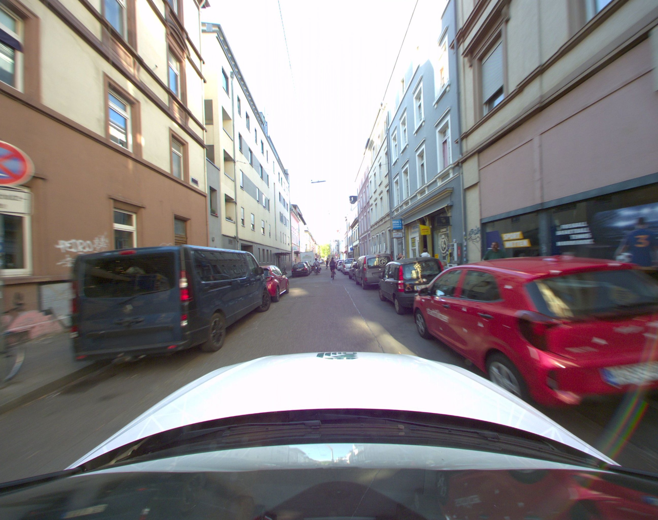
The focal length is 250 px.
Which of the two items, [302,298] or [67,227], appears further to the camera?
[302,298]

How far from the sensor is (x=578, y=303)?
2.24m

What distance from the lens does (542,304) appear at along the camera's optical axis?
2.27 meters

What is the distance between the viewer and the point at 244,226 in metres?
19.1

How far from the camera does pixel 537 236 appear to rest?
6.45 m

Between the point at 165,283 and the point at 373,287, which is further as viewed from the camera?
the point at 373,287

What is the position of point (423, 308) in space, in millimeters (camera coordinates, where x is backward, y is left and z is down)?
(-4673, -1697, 932)

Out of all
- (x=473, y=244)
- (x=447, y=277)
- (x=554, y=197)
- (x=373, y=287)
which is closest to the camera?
(x=447, y=277)

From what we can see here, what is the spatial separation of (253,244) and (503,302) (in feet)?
68.2

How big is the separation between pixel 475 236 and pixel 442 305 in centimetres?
639

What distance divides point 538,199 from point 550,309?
5.46 metres

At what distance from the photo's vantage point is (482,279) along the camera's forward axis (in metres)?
3.09

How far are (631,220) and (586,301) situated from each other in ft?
12.6

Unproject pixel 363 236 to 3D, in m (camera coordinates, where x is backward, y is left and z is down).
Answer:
(-36.02, -4.40, -3.19)

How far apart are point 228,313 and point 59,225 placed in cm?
473

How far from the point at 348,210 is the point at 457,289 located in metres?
55.6

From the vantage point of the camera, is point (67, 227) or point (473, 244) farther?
point (473, 244)

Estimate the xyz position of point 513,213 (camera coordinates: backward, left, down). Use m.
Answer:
(-7.05, -5.15, -1.26)

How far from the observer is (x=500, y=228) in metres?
8.52

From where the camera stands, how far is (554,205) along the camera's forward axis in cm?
580

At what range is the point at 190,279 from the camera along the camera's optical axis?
3860 millimetres

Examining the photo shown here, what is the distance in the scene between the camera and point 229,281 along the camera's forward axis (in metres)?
5.35

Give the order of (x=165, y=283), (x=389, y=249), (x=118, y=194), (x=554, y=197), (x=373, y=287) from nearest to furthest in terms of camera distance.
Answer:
(x=165, y=283), (x=554, y=197), (x=118, y=194), (x=373, y=287), (x=389, y=249)
